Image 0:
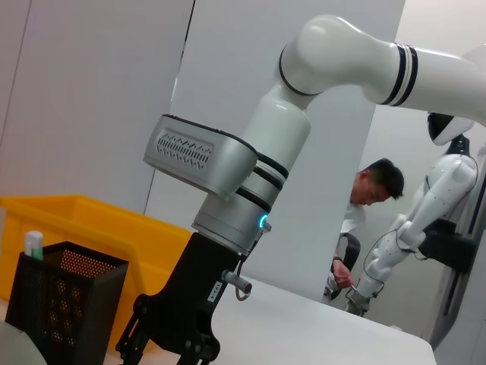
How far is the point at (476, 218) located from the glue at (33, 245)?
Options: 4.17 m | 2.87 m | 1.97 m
1.97 m

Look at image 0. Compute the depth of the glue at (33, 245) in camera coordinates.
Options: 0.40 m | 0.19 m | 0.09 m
0.40 m

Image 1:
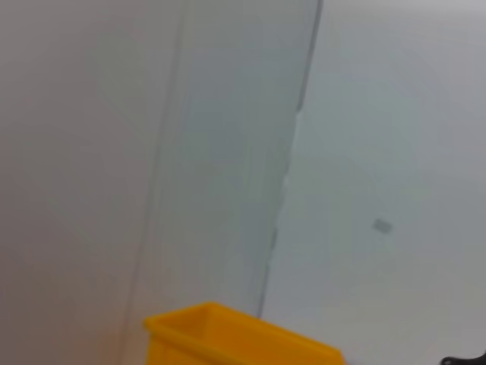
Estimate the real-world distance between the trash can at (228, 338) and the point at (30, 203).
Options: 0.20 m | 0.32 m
0.32 m

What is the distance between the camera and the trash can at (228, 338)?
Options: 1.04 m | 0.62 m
0.62 m

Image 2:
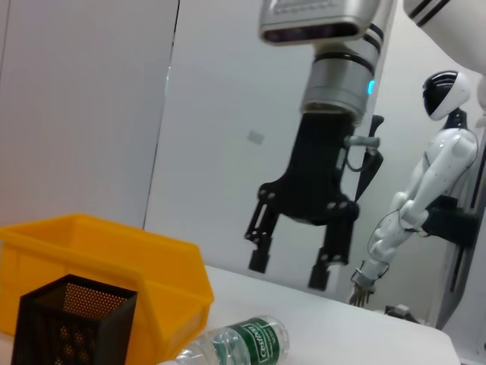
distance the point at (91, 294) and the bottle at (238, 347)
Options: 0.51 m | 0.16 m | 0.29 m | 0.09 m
0.16 m

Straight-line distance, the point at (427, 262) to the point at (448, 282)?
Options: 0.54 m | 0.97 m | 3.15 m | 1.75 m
0.54 m

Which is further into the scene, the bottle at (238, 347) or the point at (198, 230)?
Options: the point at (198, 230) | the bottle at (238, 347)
the point at (198, 230)

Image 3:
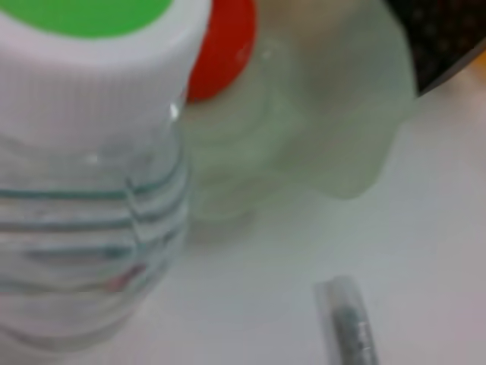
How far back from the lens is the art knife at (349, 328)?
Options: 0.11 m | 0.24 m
0.24 m

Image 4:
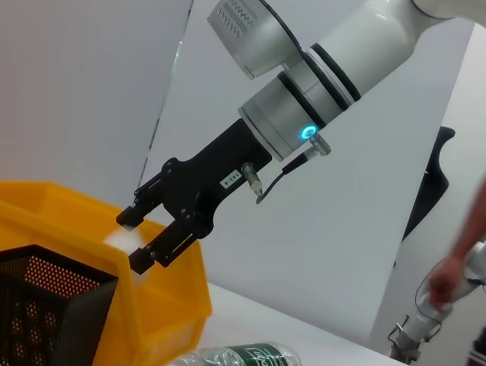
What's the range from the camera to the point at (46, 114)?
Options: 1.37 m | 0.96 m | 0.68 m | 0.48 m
0.68 m

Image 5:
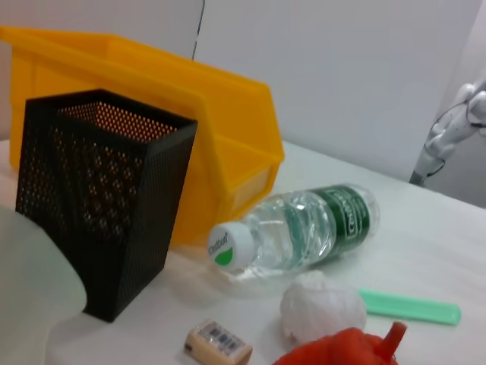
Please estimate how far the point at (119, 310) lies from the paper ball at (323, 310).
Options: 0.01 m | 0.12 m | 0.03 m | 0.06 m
0.12 m

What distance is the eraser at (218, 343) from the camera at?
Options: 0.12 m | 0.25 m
0.25 m

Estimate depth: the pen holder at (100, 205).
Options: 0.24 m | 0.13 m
0.24 m

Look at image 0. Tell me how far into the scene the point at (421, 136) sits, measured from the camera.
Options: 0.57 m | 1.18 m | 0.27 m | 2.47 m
2.47 m

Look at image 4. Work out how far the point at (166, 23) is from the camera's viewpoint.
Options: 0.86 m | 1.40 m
0.86 m

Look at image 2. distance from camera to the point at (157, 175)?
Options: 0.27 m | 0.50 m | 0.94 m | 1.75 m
0.94 m

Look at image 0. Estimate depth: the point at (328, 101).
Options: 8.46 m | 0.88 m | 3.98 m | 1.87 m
0.88 m

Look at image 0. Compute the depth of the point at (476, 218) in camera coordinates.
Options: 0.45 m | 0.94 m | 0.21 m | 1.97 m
1.97 m

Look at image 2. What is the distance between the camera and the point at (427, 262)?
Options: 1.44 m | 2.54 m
2.54 m

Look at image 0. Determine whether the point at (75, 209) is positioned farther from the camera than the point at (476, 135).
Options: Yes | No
No

